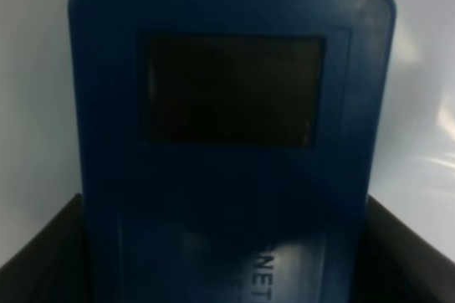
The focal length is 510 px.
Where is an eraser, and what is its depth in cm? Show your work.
Position in the image: (229, 121)
Endpoints: (79, 131), (375, 131)
Span in the image = 375 - 79 = 296 px
True span ≈ 5.4 cm
Distance from the camera = focal length × true span / span in the image = 510 × 5.4 / 296 = 9.3 cm
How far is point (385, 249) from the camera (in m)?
0.091
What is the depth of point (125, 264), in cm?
10.2
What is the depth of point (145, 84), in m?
0.090
